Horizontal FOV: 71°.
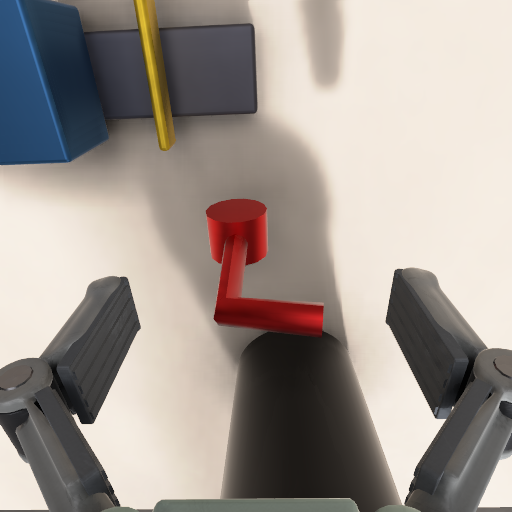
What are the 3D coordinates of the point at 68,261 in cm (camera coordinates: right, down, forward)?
(-11.8, 0.3, 22.3)

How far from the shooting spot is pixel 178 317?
0.802ft

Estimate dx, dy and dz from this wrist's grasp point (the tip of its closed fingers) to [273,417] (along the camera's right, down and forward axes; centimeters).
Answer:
(0.7, 6.8, 5.0)

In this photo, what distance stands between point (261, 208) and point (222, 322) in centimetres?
6.1

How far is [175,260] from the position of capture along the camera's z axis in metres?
0.221

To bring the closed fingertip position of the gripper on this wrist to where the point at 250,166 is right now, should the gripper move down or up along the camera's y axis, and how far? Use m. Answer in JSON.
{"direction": "up", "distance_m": 0.064}

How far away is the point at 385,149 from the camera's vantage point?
0.609ft

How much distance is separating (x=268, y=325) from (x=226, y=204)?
71 millimetres

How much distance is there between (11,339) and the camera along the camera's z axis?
0.257m

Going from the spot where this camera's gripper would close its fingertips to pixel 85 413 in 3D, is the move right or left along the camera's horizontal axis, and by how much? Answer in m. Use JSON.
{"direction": "left", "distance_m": 0.051}

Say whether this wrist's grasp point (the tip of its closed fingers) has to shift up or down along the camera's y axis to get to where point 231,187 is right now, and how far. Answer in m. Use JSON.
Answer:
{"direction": "up", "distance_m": 0.054}

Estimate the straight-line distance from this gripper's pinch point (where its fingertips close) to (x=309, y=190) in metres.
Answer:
0.086

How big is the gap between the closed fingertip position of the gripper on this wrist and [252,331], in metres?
0.120

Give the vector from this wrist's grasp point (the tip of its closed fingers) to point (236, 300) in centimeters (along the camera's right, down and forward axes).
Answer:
(-0.7, -0.3, -3.1)

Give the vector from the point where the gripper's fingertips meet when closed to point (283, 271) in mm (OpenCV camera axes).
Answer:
(16, -6, 89)

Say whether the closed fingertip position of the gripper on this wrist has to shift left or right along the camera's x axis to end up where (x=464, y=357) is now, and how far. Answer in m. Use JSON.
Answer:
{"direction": "right", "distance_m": 0.051}

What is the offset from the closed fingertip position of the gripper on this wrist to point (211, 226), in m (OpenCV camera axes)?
(-0.020, -0.028, 0.010)

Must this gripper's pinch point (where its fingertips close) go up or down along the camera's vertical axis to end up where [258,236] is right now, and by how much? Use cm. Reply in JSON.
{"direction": "up", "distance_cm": 2.4}

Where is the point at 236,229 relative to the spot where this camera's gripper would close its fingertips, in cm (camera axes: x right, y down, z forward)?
(-0.9, -2.6, 0.5)
